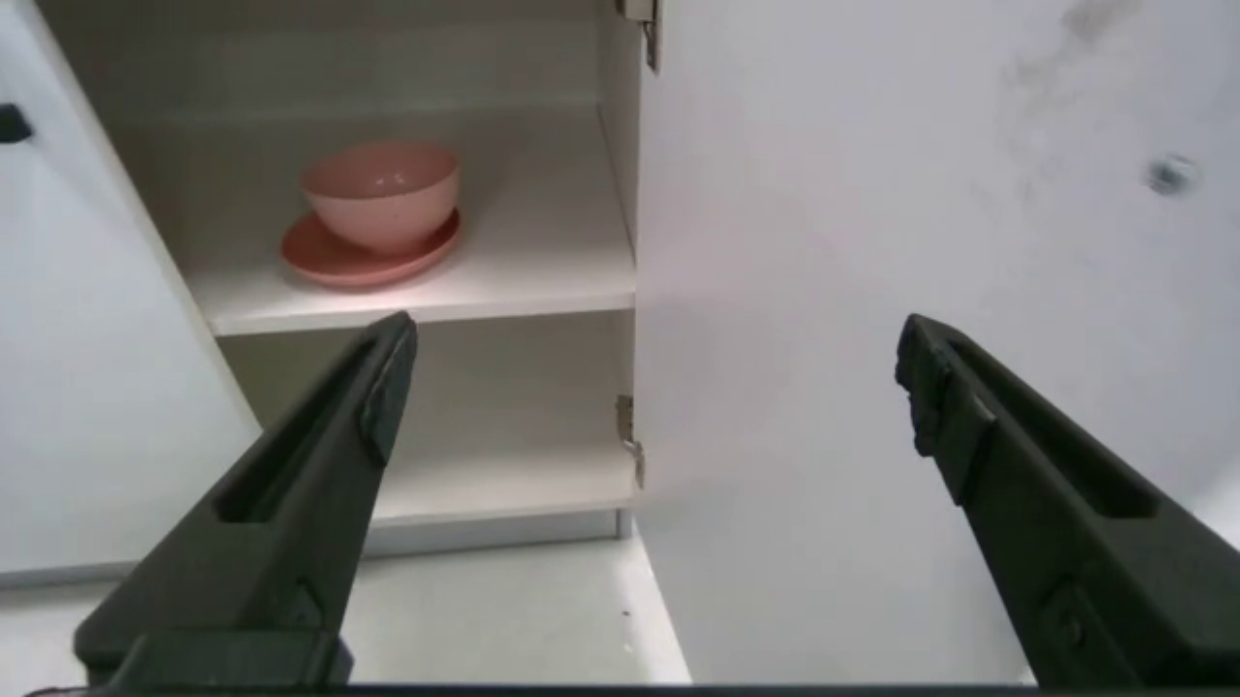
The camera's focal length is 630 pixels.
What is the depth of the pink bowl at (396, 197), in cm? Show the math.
Actual size ≈ 11.9 cm
Edges: (309, 197), (456, 197)
Size in pixels = 456 - 309 = 147 px
Distance from the camera = focal length · actual size / size in pixels = 630 · 11.9 / 147 = 51.0 cm
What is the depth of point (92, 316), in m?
0.457
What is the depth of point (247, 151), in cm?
72.3
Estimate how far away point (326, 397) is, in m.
0.098
